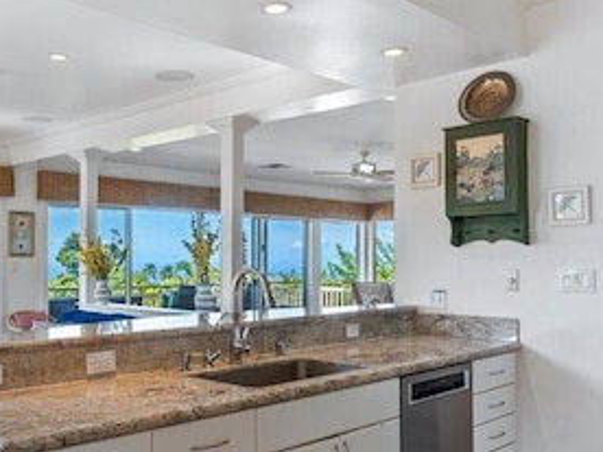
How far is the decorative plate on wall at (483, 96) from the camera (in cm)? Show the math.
Edges: (459, 96), (516, 96)
Real span ≈ 30.1 cm
Span in the image = 516 - 459 = 57 px
Focal length ≈ 680 px
Distance from the camera = focal length * real span / span in the image = 680 * 30.1 / 57 = 359.1 cm
